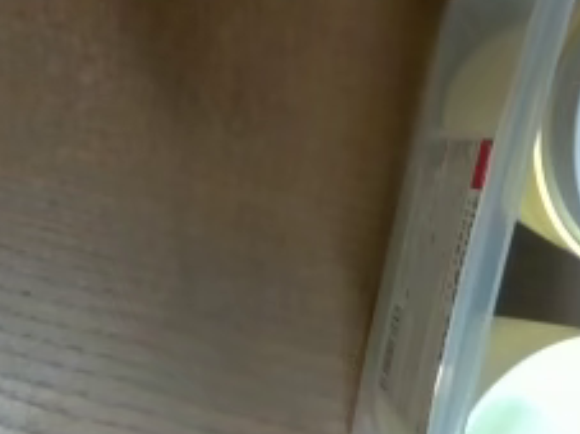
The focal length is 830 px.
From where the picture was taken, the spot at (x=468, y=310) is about 0.179m away.
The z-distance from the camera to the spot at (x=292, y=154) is 0.270m.
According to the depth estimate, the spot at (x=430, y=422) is 0.185m from the camera.
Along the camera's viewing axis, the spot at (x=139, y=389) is 0.267m out.
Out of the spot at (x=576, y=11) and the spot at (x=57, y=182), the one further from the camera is the spot at (x=57, y=182).
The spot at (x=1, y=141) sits 0.251m from the camera.
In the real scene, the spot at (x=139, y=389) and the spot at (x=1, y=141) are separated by 0.088m, point to point.
